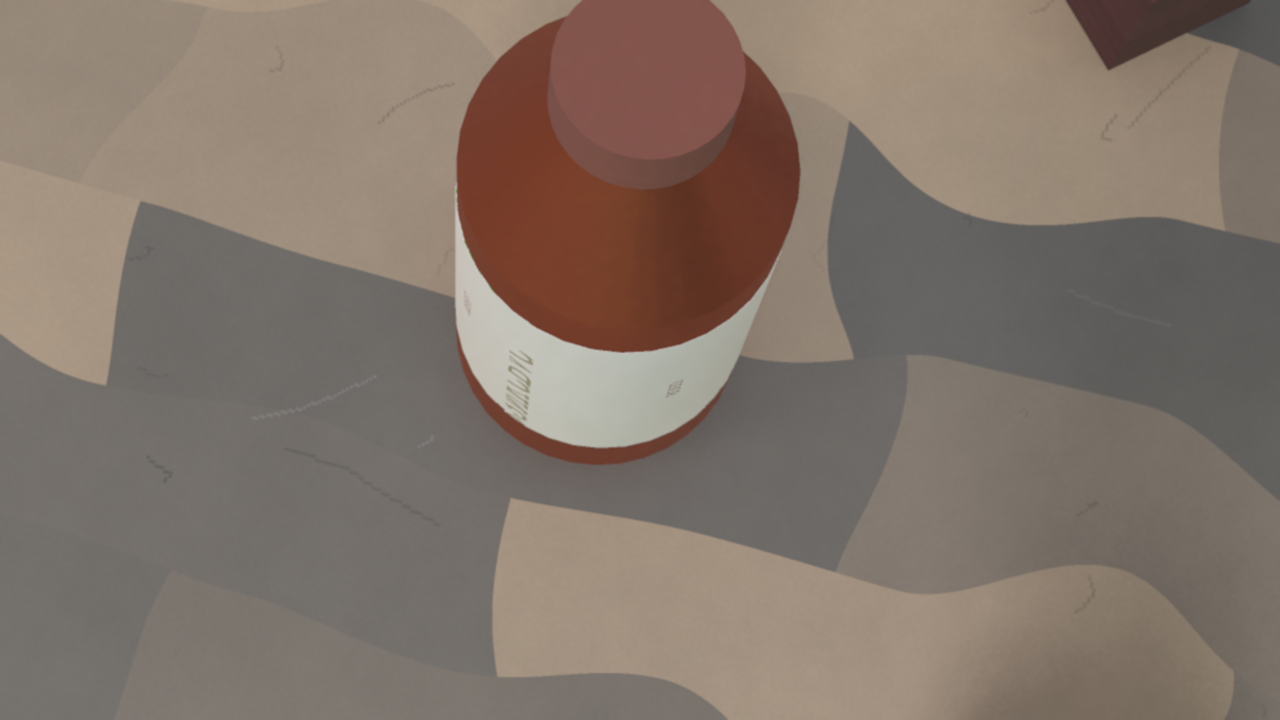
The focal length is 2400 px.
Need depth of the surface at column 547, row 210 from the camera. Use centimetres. 38.8 cm from the camera.
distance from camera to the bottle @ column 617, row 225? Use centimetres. It's 38.4 cm away.
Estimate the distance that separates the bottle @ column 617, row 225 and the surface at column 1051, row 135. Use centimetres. Around 16.5 cm, point to point.
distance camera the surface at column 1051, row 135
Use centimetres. Close to 51.8 cm.
